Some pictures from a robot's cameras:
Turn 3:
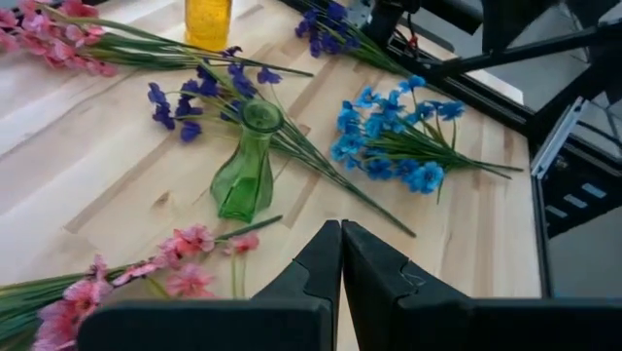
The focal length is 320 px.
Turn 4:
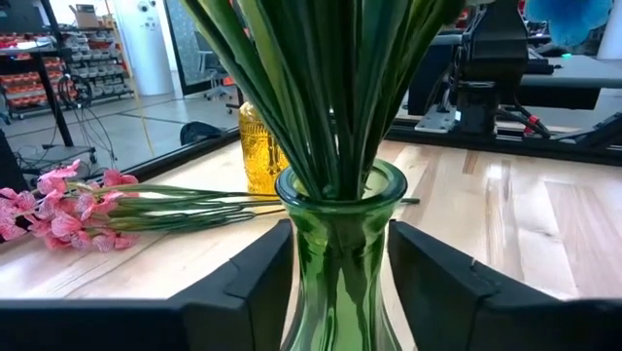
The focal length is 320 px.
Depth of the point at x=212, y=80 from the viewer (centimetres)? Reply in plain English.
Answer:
From the viewpoint of this photo, the point at x=212, y=80 is 547.8 cm away.
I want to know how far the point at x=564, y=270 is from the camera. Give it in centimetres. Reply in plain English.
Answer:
From where the picture was taken, the point at x=564, y=270 is about 22.8 cm away.
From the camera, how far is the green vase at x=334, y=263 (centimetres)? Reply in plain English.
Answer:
Measured from the camera, the green vase at x=334, y=263 is 8.9 cm away.
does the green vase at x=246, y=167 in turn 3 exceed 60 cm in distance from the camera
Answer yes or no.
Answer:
No.
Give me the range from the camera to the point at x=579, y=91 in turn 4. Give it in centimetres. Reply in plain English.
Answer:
Looking through the camera, the point at x=579, y=91 in turn 4 is about 61.6 cm away.
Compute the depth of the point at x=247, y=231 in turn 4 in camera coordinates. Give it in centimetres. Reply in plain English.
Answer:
Looking through the camera, the point at x=247, y=231 in turn 4 is about 29.3 cm away.
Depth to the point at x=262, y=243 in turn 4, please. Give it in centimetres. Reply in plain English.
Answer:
The image puts the point at x=262, y=243 in turn 4 at a depth of 8.4 cm.
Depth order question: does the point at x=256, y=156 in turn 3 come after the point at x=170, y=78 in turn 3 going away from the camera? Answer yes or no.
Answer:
No.
